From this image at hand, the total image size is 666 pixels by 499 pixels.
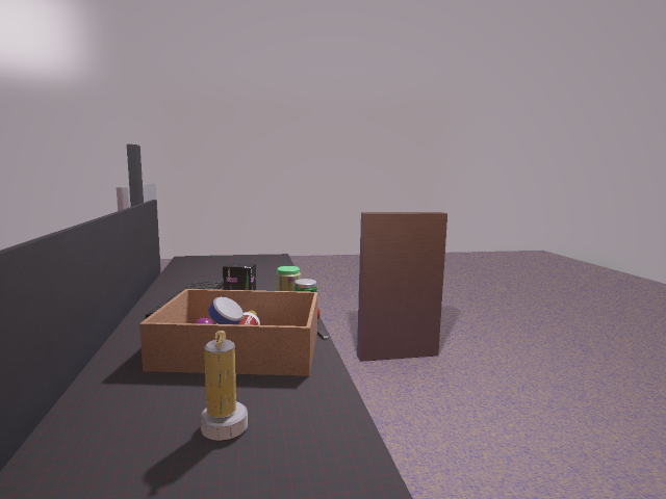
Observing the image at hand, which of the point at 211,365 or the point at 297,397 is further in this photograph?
the point at 297,397

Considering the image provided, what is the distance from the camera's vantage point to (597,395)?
2316mm

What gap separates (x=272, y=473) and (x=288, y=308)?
2.073 feet

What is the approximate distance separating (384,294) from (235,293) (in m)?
1.475

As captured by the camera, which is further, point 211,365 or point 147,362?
point 147,362

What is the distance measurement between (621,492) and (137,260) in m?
2.144

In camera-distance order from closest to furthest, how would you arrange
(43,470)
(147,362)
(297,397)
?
(43,470) → (297,397) → (147,362)

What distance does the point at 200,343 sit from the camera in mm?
1009

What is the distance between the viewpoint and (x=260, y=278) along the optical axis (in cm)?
192.5

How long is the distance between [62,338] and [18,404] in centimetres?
24.3

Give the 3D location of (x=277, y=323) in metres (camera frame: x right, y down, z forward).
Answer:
(-0.169, 0.226, 1.302)

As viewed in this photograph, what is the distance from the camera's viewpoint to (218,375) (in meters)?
0.757

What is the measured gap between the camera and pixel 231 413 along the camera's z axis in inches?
30.79

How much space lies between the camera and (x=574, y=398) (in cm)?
228.0

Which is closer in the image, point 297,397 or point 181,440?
point 181,440

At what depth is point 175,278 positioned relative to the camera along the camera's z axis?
1.899m

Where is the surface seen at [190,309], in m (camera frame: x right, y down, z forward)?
(-0.431, 0.182, 1.301)

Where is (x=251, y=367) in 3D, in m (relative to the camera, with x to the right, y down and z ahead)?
(-0.194, 0.280, 1.017)

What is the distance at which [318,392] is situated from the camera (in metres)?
0.942

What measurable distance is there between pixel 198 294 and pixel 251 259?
1032 mm

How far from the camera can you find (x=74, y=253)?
3.906 feet

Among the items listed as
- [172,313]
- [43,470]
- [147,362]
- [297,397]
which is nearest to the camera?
[43,470]

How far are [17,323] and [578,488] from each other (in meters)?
1.906
